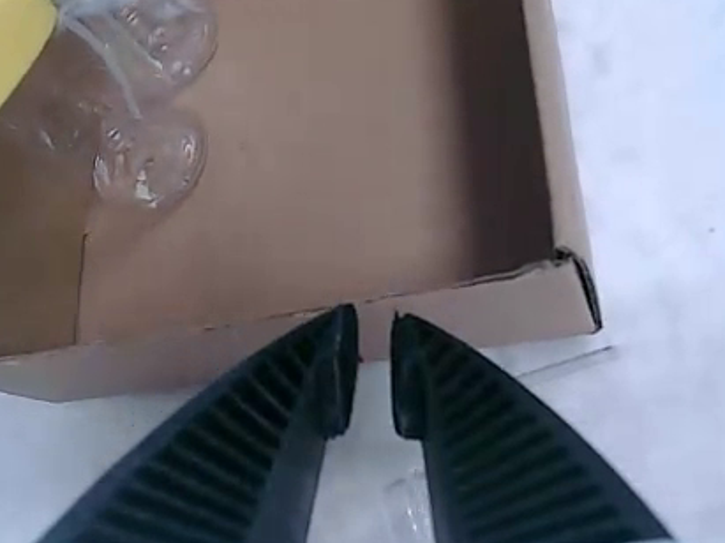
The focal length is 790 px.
farther item, point 127,145 vs point 272,360: Point 127,145.
which nearer point 605,436 or the box floor at 355,106: Point 605,436.
point 634,473 depth value: 17.8 cm.
point 482,325 distance from lens: 17.8 cm.
point 13,496 observed depth: 23.1 cm.
point 200,7 distance to camera: 26.7 cm.
